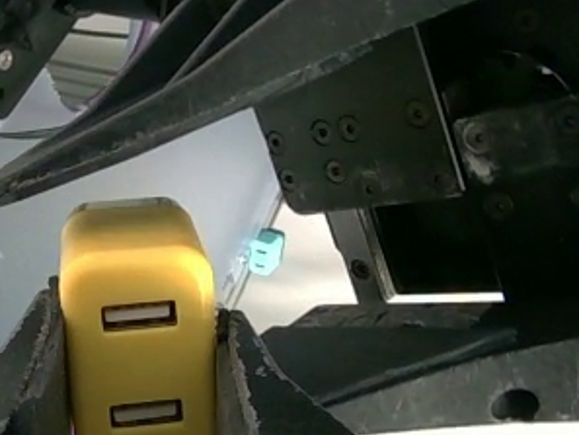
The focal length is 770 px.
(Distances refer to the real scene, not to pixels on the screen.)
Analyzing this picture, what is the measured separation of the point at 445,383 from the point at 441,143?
50mm

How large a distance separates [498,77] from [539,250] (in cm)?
3.6

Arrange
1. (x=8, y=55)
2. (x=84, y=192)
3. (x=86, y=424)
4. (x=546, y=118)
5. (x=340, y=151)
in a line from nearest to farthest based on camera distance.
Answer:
1. (x=86, y=424)
2. (x=546, y=118)
3. (x=340, y=151)
4. (x=8, y=55)
5. (x=84, y=192)

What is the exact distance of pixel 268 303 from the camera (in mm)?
947

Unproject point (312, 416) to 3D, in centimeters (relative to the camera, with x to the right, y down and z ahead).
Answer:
(0.3, 2.4, 9.4)

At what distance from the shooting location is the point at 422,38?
160 millimetres

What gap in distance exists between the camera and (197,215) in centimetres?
70.0

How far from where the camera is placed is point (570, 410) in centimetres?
14.9

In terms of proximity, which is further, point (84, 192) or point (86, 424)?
point (84, 192)

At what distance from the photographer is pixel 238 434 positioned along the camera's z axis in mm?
84

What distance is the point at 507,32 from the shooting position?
15.5cm

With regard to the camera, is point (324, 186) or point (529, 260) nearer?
point (529, 260)

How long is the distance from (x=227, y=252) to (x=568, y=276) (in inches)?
26.03

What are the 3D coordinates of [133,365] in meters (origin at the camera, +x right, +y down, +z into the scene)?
(-0.022, 0.021, 0.105)

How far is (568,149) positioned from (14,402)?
11.0 cm

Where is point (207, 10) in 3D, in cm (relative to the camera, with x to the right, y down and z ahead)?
(-2.0, -4.8, 17.9)

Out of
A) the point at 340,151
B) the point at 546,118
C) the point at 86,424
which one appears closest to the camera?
the point at 86,424

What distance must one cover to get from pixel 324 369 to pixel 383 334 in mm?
15

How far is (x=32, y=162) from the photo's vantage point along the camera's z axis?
132mm

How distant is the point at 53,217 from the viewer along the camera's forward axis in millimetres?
456

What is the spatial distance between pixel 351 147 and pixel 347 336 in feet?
0.142

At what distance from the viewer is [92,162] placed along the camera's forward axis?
13.3 centimetres

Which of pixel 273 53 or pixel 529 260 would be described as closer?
pixel 273 53
